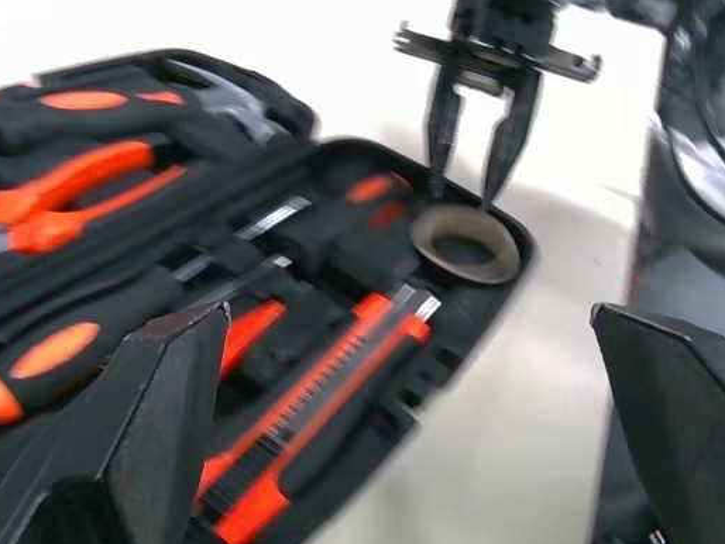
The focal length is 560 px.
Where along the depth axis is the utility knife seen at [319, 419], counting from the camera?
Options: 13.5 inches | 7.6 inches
7.6 inches
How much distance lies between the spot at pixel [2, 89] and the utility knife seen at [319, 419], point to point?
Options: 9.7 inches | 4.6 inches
9.7 inches
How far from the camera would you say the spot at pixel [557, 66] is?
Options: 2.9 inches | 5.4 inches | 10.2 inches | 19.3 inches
10.2 inches
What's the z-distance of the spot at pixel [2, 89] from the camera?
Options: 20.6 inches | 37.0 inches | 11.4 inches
11.4 inches
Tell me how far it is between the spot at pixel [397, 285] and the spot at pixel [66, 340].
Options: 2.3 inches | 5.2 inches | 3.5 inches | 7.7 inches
5.2 inches
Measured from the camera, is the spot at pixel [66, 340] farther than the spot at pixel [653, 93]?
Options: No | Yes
No
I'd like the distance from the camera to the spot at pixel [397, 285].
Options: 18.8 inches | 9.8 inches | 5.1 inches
9.8 inches
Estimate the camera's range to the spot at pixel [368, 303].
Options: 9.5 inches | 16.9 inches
9.5 inches
